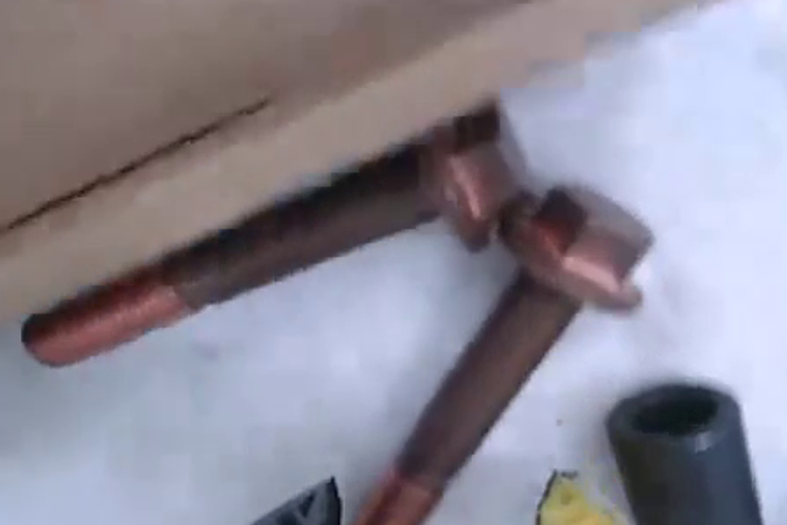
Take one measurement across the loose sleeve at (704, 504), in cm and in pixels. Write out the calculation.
Physical size: about 1.9 cm
Edges: (634, 519), (756, 493)
Apparent size = sqrt((756 - 634)^2 + (519 - 493)^2) = 125 px
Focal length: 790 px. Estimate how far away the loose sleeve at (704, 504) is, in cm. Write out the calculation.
Depth = focal length * physical size / apparent size = 790 * 1.9 / 125 = 12.0 cm
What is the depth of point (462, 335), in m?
0.13
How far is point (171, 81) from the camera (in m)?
0.11
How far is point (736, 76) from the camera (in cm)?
10.9
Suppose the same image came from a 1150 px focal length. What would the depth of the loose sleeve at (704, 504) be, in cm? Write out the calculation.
Depth = focal length * physical size / apparent size = 1150 * 1.9 / 125 = 17.5 cm
